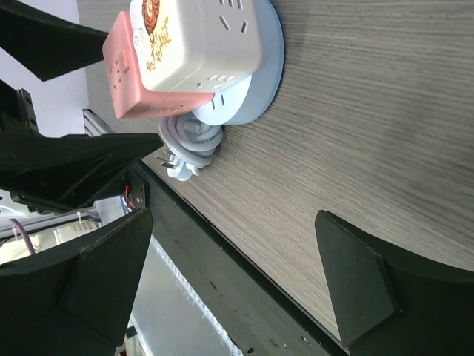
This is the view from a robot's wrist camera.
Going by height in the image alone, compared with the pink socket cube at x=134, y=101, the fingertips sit lower.
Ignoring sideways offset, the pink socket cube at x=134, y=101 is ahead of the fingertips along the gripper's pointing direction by 7.8 centimeters.
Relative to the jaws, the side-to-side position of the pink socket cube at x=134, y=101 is 6.6 centimeters left.
